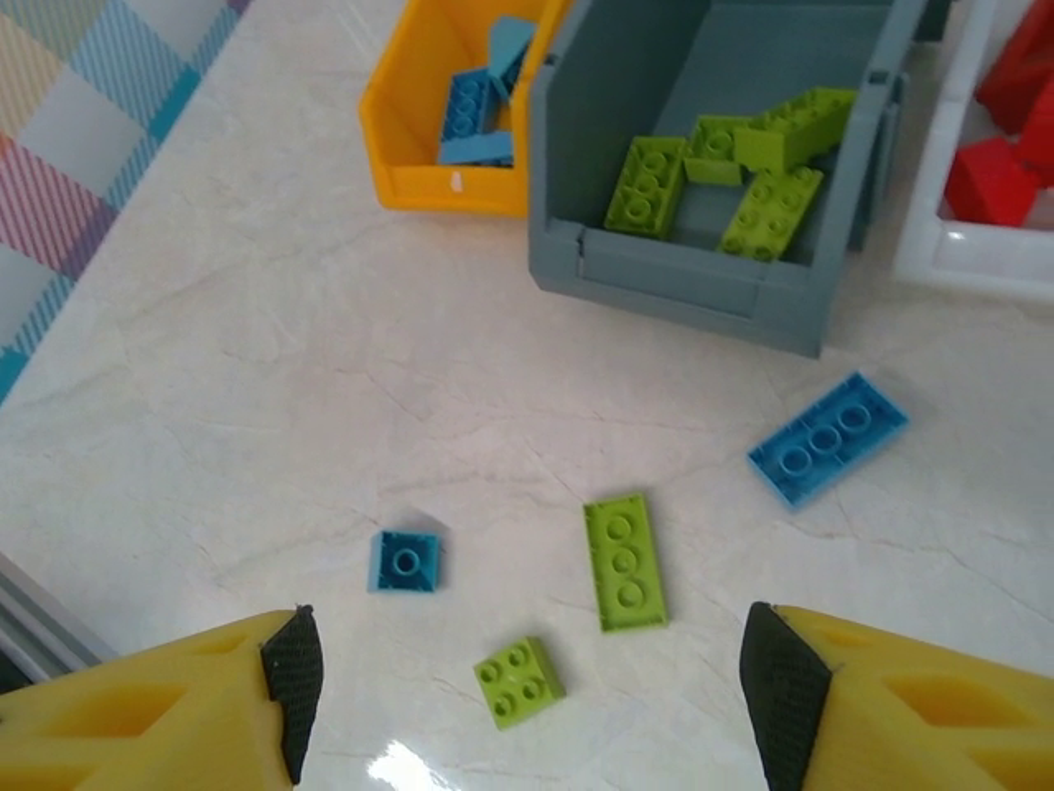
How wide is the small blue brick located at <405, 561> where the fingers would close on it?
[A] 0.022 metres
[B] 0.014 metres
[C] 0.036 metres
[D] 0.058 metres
C
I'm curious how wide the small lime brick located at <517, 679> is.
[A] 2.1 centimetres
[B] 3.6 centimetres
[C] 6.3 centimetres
B
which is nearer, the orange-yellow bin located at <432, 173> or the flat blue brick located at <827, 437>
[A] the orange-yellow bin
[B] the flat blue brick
B
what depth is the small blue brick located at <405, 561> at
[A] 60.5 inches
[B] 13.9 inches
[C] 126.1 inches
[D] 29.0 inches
B
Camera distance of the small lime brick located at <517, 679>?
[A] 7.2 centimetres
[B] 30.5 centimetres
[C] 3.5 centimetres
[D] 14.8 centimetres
B
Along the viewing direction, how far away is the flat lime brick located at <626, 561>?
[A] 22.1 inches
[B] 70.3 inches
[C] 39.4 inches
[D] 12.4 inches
D
